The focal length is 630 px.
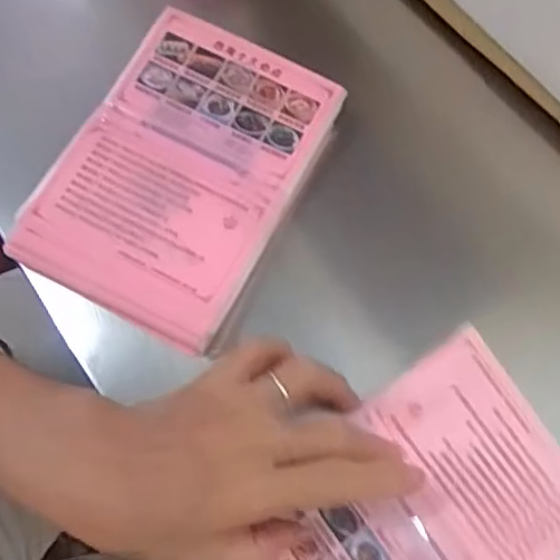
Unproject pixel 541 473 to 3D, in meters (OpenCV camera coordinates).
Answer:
(0.137, 0.101, 0.327)

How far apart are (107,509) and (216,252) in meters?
0.14

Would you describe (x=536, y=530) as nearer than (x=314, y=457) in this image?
No

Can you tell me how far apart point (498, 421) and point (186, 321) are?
0.570 feet

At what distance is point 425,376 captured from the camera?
0.33 meters

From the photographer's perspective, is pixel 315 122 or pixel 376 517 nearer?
pixel 376 517

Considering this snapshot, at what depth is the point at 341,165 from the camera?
0.69 meters

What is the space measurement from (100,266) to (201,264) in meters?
0.05

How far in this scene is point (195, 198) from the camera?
14.06 inches

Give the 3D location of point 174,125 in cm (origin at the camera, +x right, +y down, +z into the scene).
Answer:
(-6.2, -9.1, 37.7)

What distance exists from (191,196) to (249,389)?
0.12 metres

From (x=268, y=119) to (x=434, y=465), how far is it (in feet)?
0.71

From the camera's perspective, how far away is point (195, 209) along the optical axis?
0.35 meters

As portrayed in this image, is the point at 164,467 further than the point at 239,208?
No

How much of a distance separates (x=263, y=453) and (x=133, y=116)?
0.702ft

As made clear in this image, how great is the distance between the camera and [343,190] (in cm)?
70.5

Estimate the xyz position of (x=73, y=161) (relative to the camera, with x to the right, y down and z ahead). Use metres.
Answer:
(-0.117, -0.067, 0.362)

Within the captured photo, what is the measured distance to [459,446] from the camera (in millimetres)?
330

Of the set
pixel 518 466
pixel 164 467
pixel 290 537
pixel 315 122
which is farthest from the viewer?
pixel 315 122

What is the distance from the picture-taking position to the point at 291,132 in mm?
371

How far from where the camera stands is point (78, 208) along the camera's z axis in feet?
1.16

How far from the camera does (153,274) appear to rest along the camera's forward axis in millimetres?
340

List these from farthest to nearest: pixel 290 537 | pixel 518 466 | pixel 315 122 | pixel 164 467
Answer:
1. pixel 315 122
2. pixel 518 466
3. pixel 290 537
4. pixel 164 467
